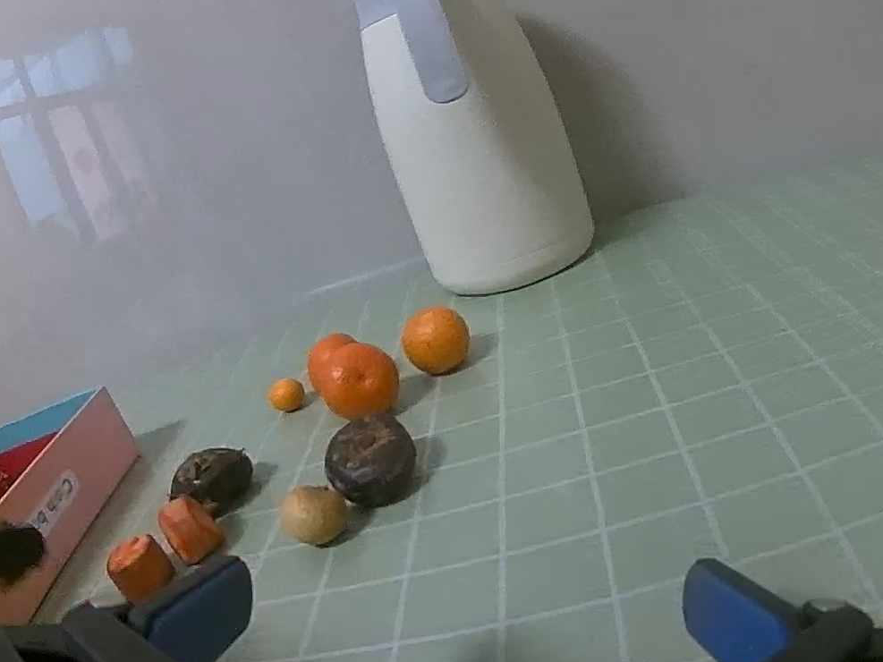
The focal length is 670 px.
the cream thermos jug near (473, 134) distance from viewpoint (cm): 40.3
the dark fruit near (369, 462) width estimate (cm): 4.0
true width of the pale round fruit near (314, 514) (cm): 2.8
